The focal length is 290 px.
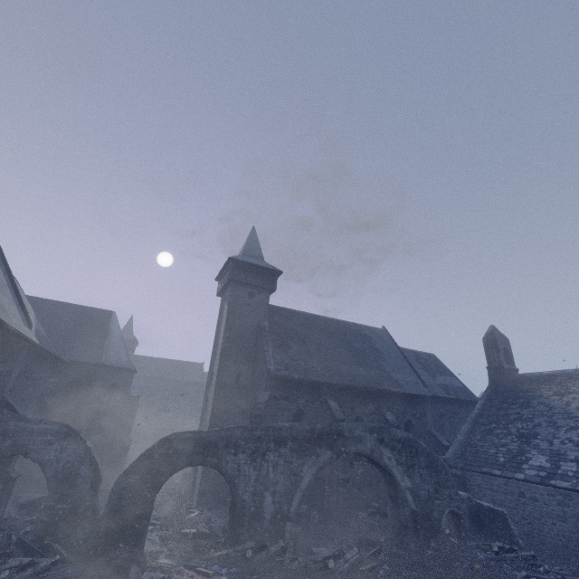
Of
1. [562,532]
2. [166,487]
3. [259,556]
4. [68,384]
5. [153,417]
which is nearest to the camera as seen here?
[259,556]

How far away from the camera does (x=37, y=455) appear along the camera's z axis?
412 inches

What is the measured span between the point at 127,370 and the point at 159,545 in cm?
1412

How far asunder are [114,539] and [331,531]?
9.19 metres

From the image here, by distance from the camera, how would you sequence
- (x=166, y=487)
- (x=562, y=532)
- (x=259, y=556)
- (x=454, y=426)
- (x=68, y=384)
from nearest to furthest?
(x=259, y=556) < (x=562, y=532) < (x=166, y=487) < (x=68, y=384) < (x=454, y=426)

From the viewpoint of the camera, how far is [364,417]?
1911 cm

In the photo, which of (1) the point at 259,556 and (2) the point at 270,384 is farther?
(2) the point at 270,384

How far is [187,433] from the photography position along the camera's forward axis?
37.6 ft

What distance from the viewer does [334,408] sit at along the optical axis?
58.0 ft

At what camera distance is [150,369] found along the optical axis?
164 feet

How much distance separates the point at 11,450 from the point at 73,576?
197 inches

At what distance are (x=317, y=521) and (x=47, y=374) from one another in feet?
57.6

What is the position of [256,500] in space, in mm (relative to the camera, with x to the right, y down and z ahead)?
(-1293, 8272, 11336)

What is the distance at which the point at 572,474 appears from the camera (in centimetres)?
1373

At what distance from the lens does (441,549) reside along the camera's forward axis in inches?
460

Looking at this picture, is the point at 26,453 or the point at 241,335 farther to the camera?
the point at 241,335

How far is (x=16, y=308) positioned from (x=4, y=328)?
2824 mm

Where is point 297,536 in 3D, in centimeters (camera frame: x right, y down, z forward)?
(30, 978, 1144)

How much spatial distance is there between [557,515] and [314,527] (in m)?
11.4

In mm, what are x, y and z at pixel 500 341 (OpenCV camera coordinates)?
(17022, 4192, 23328)

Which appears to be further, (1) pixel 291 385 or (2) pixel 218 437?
(1) pixel 291 385

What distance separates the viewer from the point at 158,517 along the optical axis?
538 inches

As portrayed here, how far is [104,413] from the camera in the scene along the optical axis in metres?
21.2
